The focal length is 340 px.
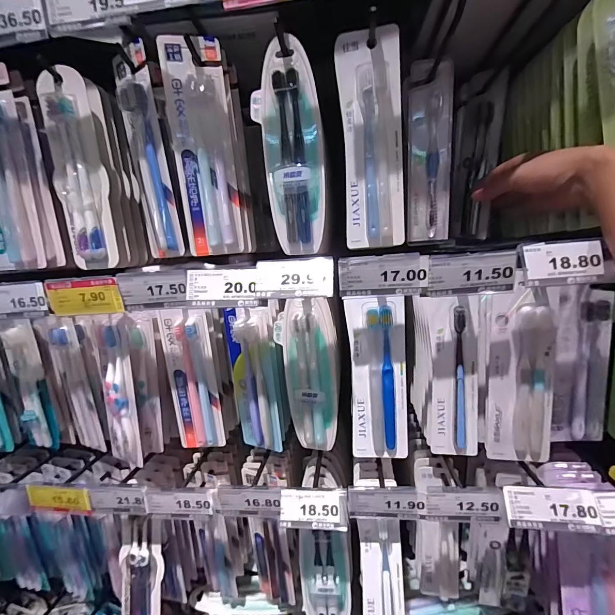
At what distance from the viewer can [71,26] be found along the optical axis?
332 mm

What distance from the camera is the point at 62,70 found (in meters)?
0.400

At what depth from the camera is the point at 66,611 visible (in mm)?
649

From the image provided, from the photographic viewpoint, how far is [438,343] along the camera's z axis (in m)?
0.424

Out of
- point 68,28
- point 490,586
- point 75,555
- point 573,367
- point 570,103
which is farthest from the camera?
point 75,555

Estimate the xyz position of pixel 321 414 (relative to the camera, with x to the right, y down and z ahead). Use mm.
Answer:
(19, 144, 465)

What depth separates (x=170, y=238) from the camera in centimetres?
41.9

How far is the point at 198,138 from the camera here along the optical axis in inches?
15.48

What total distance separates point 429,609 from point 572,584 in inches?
8.92

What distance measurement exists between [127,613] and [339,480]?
1.228 feet

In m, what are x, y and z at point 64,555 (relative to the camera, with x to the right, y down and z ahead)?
(-0.405, 0.414, 0.576)

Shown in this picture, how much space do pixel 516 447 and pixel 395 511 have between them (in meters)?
0.173

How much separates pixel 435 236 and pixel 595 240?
20.8 centimetres

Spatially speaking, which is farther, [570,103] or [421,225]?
[421,225]

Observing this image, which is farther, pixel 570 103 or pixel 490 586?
pixel 490 586

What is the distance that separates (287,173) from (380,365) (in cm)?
25.2

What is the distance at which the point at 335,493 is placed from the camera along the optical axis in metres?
0.415

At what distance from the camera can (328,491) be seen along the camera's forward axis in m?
0.418

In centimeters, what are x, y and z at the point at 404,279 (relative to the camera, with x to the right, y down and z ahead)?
(9.9, -2.9, 35.1)

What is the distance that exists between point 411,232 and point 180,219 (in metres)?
0.324

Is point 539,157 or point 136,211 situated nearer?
point 539,157

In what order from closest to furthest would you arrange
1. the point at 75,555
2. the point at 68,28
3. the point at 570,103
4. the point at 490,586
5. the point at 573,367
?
the point at 68,28
the point at 570,103
the point at 573,367
the point at 490,586
the point at 75,555

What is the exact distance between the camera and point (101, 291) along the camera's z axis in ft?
1.277
